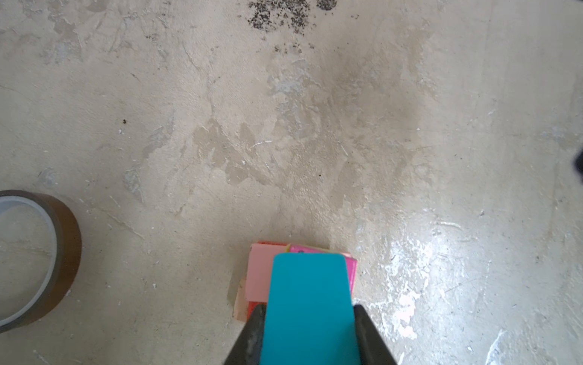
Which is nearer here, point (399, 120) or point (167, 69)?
point (399, 120)

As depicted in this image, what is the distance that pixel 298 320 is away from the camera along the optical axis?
0.273 ft

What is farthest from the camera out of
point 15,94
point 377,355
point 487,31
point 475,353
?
point 15,94

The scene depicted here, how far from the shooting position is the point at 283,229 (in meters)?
0.198

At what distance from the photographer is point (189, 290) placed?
19.5 centimetres

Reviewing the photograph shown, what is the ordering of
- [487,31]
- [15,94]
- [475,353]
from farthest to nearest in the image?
[15,94], [487,31], [475,353]

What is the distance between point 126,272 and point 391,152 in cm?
22.1

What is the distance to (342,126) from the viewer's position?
20.9cm

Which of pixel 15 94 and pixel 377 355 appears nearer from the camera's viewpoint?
pixel 377 355

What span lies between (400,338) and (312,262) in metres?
0.127

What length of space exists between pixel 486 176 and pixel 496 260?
61 mm

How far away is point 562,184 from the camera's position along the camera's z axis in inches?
7.43

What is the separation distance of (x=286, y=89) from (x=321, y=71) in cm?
3.4

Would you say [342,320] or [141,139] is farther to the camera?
[141,139]

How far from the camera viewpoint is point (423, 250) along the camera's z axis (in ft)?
0.614

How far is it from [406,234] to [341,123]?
97 millimetres

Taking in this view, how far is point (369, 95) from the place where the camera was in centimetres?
21.2

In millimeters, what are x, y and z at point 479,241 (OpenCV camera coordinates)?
(145, 42, 185)

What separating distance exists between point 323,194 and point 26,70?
0.280 m

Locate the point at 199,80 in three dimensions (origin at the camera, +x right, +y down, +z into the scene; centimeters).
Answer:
(-7.9, -8.3, 22.5)

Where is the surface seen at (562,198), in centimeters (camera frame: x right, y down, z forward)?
(21.5, 1.2, 18.7)

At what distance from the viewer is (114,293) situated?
0.199 metres

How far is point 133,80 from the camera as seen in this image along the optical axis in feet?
0.754
